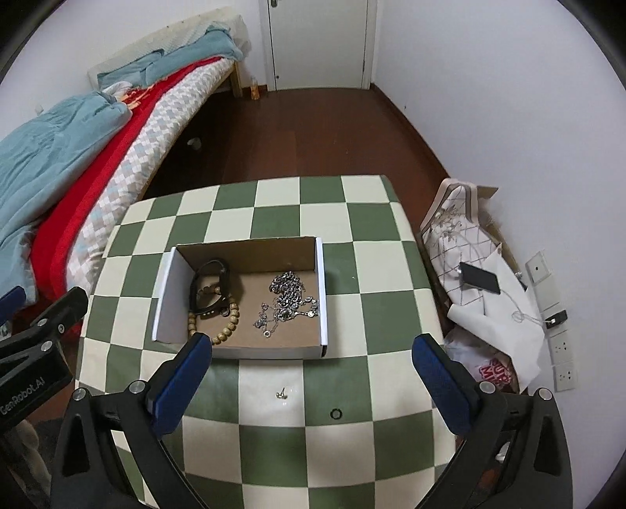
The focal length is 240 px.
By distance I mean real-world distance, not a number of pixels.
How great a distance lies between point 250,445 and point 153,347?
0.182 m

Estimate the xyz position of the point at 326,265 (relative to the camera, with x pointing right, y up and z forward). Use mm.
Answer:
(20, 1, 327)

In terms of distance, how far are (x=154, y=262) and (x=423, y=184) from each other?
1.170m

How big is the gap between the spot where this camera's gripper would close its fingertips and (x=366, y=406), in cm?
17.2

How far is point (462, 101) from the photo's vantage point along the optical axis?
720 millimetres

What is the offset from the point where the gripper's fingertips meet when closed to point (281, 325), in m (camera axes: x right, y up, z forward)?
(-0.038, -0.036, 0.156)

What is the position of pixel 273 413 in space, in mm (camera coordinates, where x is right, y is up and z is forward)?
(-43, -165, 233)

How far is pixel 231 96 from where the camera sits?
1.748 metres

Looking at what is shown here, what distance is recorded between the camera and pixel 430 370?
0.084 meters

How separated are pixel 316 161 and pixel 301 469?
120.6cm

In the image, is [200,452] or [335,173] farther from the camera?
[335,173]

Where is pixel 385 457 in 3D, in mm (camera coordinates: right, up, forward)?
(84, -217, 200)

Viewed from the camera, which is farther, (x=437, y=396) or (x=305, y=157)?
(x=305, y=157)

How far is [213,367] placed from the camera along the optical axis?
0.258m

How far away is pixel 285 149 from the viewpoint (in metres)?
1.208

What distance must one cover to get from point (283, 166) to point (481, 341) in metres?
1.105

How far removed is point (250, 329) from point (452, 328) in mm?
690

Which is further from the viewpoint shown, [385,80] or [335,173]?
[385,80]

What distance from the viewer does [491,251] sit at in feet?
2.071

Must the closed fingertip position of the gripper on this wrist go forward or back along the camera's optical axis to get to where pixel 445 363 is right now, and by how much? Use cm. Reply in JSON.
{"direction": "back", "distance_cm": 5.2}

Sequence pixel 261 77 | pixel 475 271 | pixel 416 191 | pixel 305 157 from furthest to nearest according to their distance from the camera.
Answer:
pixel 261 77, pixel 305 157, pixel 416 191, pixel 475 271

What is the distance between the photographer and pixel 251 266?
306 millimetres

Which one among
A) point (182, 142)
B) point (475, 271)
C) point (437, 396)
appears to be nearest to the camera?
point (437, 396)

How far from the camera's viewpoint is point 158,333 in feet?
0.687

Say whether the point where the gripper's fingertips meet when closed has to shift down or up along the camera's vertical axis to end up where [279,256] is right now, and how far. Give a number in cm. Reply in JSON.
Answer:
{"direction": "up", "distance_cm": 4.8}

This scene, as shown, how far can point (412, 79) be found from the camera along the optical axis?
107.3 centimetres

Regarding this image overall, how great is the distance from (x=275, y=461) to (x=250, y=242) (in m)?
0.254
